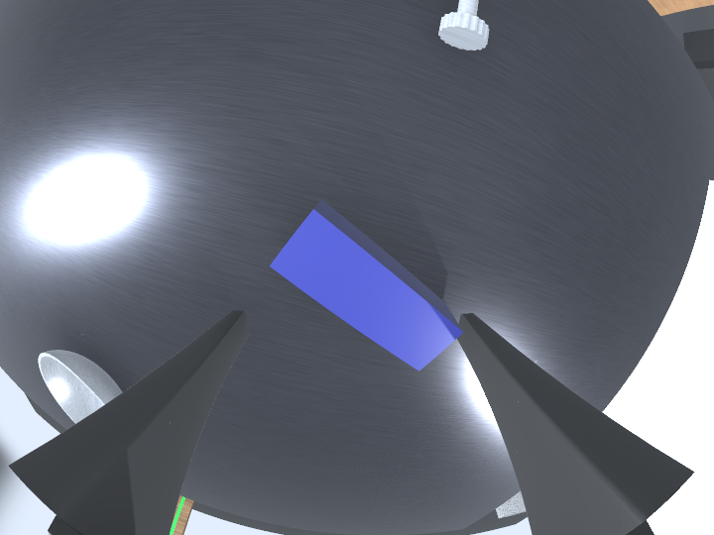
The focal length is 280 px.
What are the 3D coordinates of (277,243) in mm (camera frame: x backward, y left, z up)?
(-115, 34, 10)

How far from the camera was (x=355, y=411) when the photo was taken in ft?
0.50

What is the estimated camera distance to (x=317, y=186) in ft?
0.35

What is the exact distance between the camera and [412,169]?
105mm

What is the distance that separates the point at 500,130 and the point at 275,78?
9.5 cm

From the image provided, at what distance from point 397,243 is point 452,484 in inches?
9.76

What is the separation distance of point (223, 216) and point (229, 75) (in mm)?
61

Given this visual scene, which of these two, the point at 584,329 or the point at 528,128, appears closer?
the point at 528,128

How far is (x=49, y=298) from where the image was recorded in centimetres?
12.4

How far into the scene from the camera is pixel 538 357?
5.63 inches

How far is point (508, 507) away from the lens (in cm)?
127.2

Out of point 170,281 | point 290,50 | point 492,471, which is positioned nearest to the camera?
point 290,50

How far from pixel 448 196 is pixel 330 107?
5.9 centimetres

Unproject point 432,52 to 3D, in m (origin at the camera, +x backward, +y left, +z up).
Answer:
(-0.086, -0.031, 0.087)

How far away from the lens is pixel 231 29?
7.9 cm

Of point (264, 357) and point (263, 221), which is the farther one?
point (264, 357)

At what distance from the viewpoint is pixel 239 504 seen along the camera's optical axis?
0.731ft
